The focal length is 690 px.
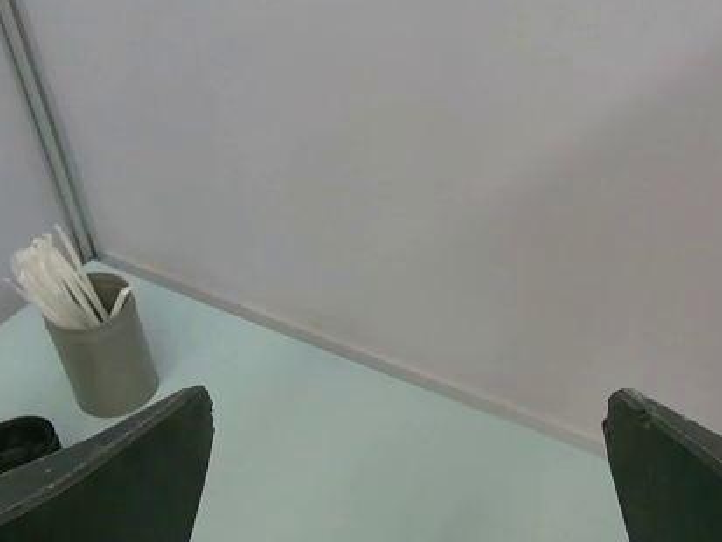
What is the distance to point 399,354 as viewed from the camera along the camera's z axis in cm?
94.8

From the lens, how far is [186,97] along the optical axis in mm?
891

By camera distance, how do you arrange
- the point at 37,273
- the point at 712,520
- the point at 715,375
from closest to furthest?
the point at 712,520 < the point at 715,375 < the point at 37,273

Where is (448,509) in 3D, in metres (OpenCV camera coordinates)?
(0.101, 0.275, 0.766)

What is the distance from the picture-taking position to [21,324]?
1.029 m

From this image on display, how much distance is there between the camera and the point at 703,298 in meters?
0.674

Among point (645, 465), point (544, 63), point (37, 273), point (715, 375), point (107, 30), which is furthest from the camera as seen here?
point (107, 30)

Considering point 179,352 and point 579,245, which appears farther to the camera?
point 179,352

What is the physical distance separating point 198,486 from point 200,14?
76.3cm

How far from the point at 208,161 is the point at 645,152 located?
0.557 metres

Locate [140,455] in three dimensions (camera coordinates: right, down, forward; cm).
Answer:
(-3.6, 3.0, 11.2)

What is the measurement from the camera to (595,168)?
66.4 cm

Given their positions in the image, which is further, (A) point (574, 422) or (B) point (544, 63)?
(A) point (574, 422)

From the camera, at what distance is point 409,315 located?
89.7 cm

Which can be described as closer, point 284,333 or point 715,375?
point 715,375

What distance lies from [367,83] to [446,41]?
105 mm

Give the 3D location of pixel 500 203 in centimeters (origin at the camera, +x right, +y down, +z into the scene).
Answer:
(15.2, -7.2, 74.0)

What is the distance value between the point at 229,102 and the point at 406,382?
424 mm

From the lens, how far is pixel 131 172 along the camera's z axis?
40.44 inches

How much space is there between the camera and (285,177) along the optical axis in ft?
2.884

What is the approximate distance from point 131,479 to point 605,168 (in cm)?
62.9

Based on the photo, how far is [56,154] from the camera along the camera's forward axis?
3.499 ft

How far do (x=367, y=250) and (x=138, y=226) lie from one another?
0.412 metres
